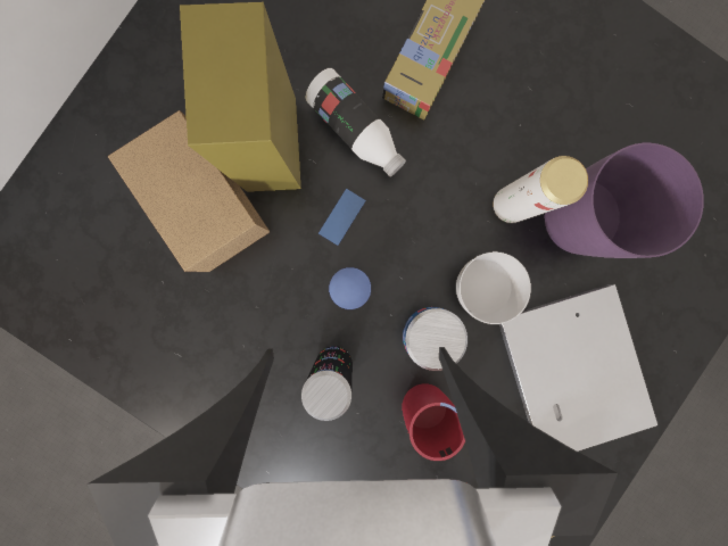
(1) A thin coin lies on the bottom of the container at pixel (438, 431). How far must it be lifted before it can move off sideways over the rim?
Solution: Roughly 3.0 in.
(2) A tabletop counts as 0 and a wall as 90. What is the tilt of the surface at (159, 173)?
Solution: Roughly 0°.
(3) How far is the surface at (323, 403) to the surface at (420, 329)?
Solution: Roughly 6.6 in.
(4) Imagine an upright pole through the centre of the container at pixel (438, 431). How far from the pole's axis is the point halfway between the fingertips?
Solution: Roughly 7.2 in.
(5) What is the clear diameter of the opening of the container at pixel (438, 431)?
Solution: Roughly 2.5 in.
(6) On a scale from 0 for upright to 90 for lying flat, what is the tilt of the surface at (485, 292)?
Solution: Roughly 90°.
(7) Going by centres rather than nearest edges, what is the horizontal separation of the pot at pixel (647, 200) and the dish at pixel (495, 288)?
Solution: Roughly 7.0 in.
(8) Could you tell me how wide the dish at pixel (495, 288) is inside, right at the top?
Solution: Roughly 3.7 in.
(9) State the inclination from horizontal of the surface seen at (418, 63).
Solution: Roughly 0°.
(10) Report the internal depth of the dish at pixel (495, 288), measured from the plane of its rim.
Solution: Roughly 1.5 in.
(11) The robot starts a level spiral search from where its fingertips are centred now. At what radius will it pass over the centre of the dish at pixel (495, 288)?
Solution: Roughly 7.4 in.
